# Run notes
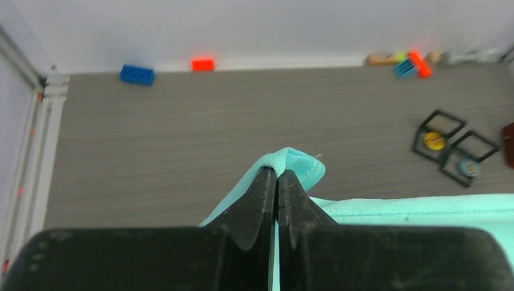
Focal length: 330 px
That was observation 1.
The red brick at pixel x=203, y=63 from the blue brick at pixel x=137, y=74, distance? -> About 14.2 centimetres
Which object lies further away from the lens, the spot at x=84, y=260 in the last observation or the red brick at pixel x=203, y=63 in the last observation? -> The red brick at pixel x=203, y=63 in the last observation
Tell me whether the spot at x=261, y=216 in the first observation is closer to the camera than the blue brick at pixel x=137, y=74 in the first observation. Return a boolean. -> True
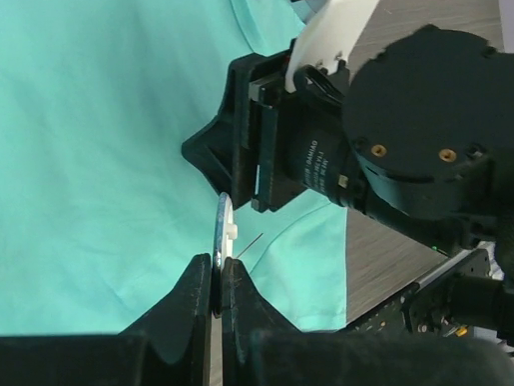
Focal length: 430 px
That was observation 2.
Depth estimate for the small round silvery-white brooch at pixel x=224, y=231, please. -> About 13.8 centimetres
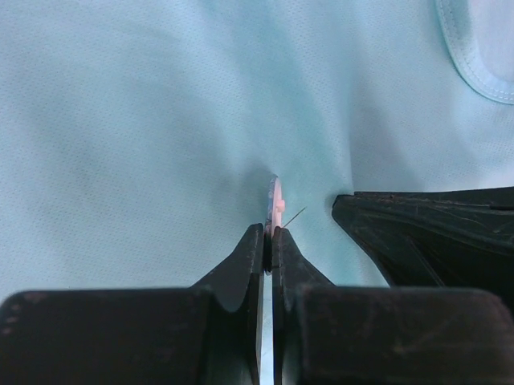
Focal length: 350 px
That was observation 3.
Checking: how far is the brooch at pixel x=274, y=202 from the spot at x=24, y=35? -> About 11.3 centimetres
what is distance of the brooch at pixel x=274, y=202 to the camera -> About 15.2 centimetres
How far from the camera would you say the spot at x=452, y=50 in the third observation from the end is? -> About 83.1 centimetres
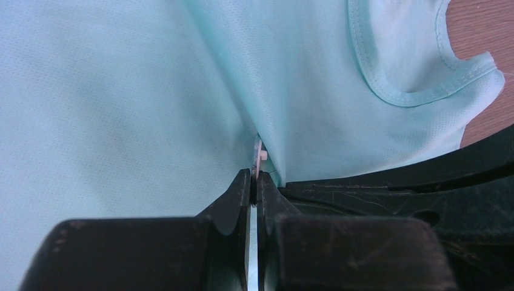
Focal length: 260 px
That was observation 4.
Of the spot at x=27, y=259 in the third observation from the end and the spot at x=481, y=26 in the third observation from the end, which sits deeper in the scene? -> The spot at x=481, y=26 in the third observation from the end
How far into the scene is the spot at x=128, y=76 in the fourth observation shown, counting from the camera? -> About 13.4 centimetres
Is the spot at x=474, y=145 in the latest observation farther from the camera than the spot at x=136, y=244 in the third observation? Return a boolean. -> False
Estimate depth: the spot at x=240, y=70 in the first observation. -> About 77.6 centimetres
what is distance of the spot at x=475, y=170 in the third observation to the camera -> About 19.4 centimetres
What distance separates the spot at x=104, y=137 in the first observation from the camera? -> About 68.1 centimetres
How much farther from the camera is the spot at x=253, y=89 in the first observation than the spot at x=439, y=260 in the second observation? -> 17.6 centimetres
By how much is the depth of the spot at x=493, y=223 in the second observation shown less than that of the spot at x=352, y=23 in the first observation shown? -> 51.5 centimetres
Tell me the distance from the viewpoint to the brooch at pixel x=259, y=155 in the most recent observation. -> About 14.8 centimetres
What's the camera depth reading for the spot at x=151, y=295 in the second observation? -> About 32.0 centimetres
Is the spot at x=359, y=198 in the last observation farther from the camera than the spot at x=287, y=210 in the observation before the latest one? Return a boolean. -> False
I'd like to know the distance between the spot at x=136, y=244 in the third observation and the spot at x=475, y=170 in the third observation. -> About 18.7 centimetres
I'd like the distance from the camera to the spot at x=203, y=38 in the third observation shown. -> About 14.4 centimetres
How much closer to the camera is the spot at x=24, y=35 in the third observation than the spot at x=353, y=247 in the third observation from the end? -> 34.9 centimetres
